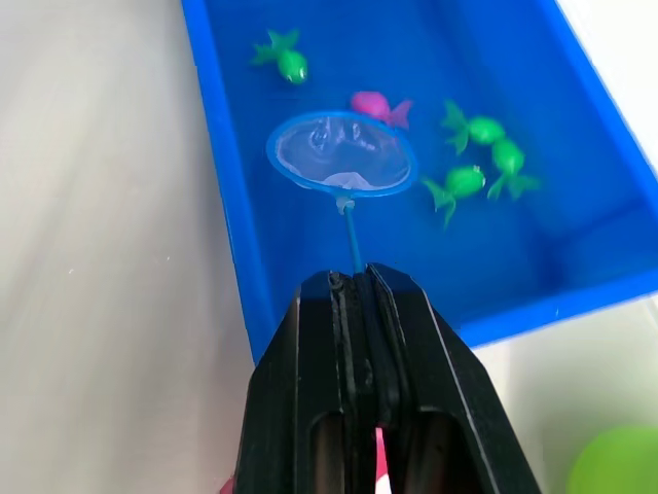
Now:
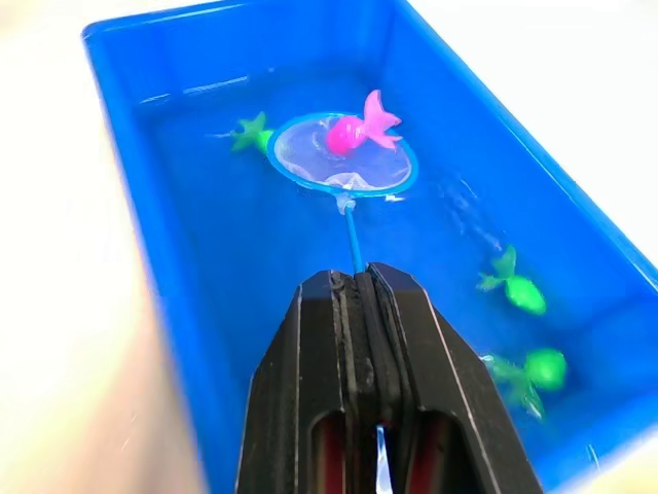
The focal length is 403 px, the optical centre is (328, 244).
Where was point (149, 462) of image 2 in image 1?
[168, 287]
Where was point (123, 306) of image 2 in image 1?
[154, 154]
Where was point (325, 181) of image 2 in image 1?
moved
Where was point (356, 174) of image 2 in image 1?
moved
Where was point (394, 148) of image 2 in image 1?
moved
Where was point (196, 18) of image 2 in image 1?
out of view
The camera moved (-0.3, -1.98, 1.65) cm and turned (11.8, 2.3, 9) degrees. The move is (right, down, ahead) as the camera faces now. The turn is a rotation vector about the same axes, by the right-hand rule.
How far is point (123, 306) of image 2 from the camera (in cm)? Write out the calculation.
In image 1: (154, 154)
Lens distortion: small
With the camera's turn undone = (154, 154) rotated by (-11.8, -2.3, -9) degrees = (132, 267)
Parallax in y = 267 - 306 = -39 px
Pixels from centre = 267 - 244 = 23 px
Depth = (focal length × move down - pixels from centre × move ahead) / parallax = (403 × (-1.98) - 23 × 1.65) / (-39) = (-797.94 - 37.95) / (-39) = -835.89 / (-39) = 21.4 cm
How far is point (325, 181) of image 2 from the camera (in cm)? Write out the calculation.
In image 1: it moved, so can't triangulate
Estimated depth ≈ 19.7 cm
